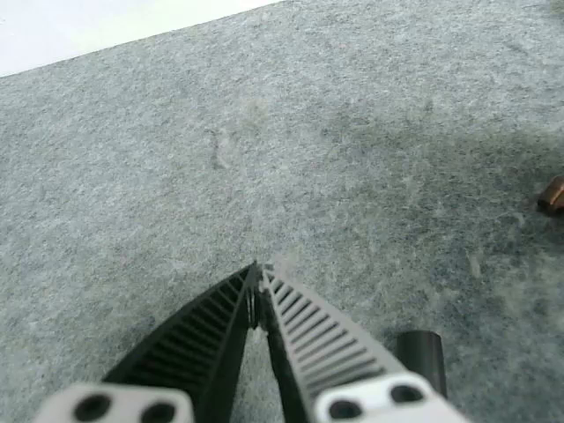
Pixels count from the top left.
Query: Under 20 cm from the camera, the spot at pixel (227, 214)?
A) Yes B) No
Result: B
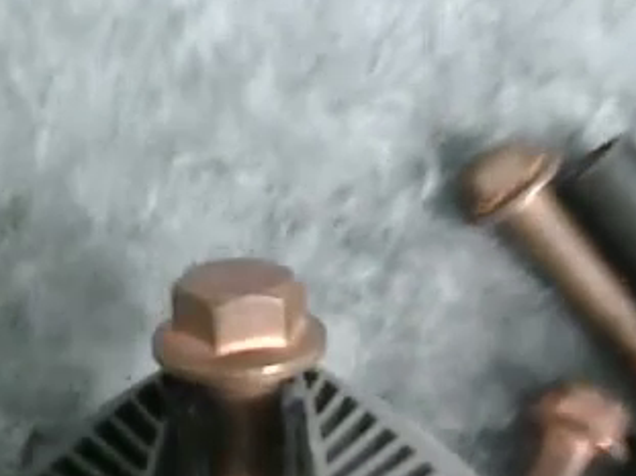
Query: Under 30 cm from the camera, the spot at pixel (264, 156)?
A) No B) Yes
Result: B
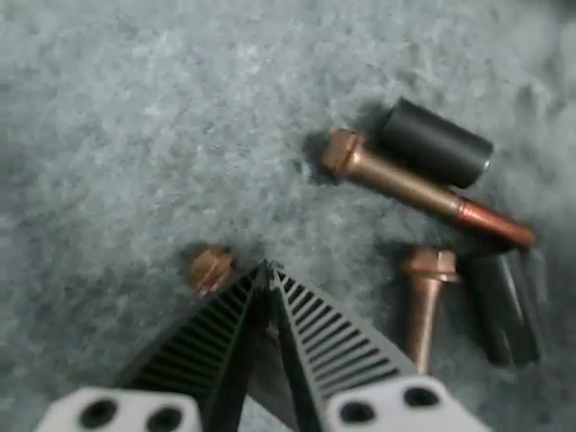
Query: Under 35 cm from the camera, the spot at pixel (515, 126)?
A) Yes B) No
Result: A
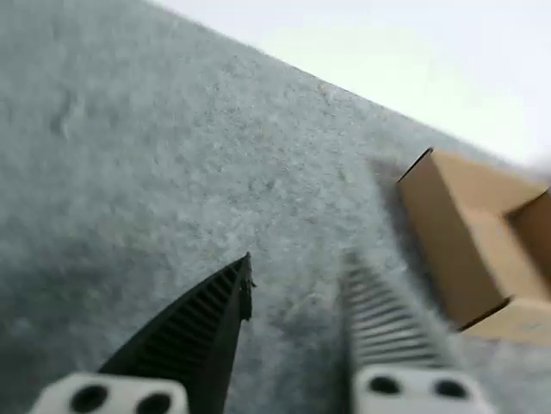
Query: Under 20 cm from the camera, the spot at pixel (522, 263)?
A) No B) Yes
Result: A
